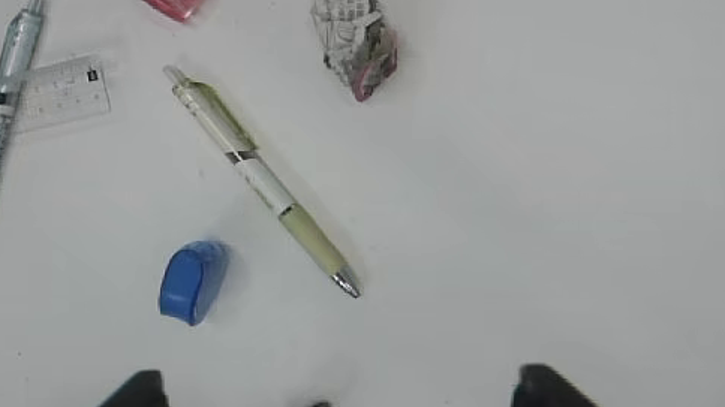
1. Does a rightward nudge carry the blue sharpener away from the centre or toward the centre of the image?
toward the centre
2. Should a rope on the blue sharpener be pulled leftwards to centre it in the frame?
no
